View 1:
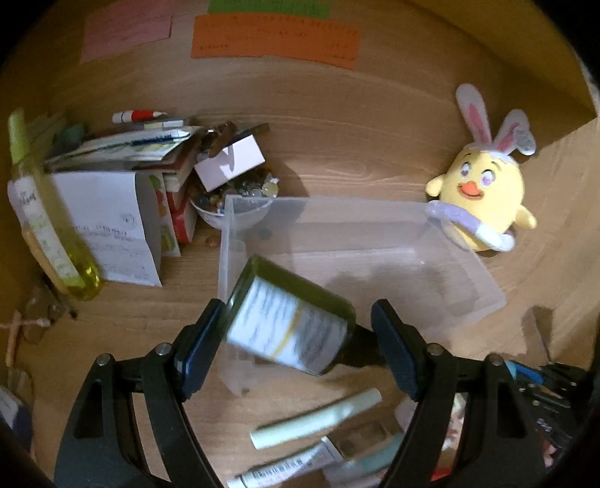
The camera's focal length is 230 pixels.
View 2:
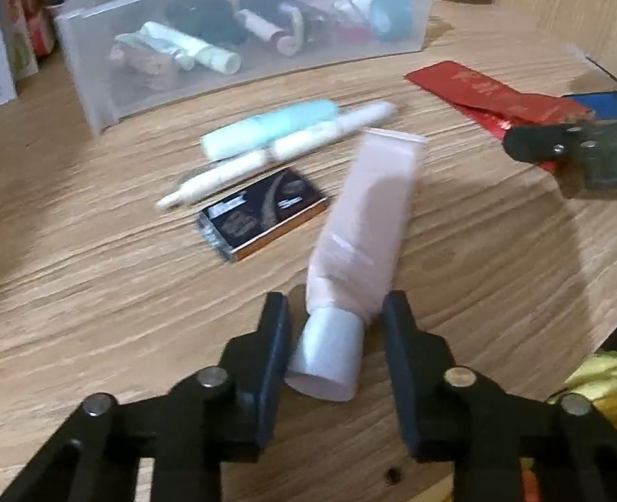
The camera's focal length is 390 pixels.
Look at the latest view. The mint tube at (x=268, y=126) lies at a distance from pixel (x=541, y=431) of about 166 mm.
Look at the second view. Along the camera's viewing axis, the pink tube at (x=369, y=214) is 152 mm out.
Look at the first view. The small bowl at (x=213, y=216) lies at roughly 236 mm from the camera.
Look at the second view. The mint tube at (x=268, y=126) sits 180 mm from the camera.
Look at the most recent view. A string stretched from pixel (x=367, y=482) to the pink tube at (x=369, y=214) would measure 99 mm.
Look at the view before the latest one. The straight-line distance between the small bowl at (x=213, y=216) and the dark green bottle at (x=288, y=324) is 182 mm.
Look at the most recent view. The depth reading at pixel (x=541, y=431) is 63 mm.
